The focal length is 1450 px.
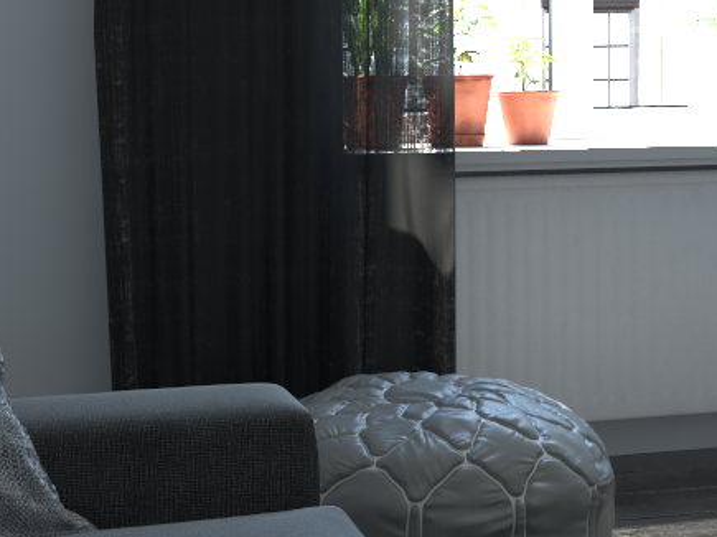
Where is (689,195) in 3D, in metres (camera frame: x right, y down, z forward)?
(0.80, -0.18, 3.54)

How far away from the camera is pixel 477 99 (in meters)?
3.51

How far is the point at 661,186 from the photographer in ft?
11.5

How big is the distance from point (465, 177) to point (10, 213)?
41.7 inches

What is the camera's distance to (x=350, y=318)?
10.3 ft

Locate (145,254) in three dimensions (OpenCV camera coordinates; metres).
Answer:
(-0.45, -0.03, 3.03)

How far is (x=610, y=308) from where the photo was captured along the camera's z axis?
3514 millimetres

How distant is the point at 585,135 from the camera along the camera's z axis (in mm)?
3944

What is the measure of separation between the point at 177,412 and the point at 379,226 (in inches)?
51.3

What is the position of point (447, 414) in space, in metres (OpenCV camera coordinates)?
(0.15, 0.24, 2.49)

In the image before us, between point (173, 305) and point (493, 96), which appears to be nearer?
point (173, 305)

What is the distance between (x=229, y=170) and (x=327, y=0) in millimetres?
418

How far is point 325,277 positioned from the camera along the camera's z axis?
314cm

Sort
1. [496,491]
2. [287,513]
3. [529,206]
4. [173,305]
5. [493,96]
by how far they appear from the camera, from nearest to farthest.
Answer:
[287,513] < [496,491] < [173,305] < [529,206] < [493,96]

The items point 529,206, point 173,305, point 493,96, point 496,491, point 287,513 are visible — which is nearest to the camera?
point 287,513

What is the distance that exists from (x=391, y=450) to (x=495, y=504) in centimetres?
19

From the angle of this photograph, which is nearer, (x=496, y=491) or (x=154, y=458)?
(x=154, y=458)

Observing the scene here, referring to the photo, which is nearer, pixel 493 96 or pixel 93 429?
pixel 93 429

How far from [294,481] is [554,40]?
2.21m

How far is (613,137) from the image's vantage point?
156 inches

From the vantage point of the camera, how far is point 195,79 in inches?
118

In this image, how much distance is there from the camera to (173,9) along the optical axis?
2942 mm

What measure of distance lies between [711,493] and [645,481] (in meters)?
0.16
